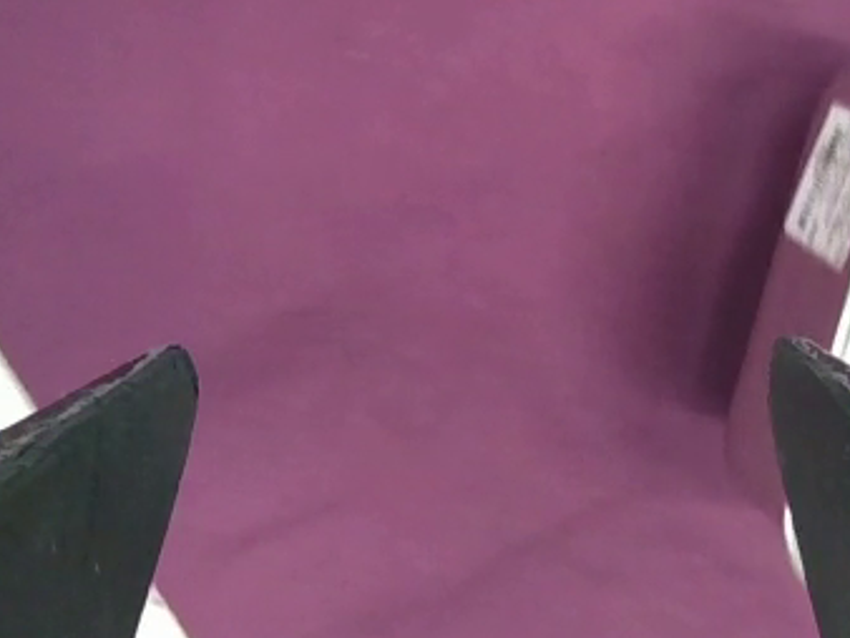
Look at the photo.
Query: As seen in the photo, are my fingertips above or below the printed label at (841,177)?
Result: below
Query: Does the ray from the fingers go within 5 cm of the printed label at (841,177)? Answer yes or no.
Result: no
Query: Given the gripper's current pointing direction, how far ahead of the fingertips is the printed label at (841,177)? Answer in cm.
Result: 10.7 cm
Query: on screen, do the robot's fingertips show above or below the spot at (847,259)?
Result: below
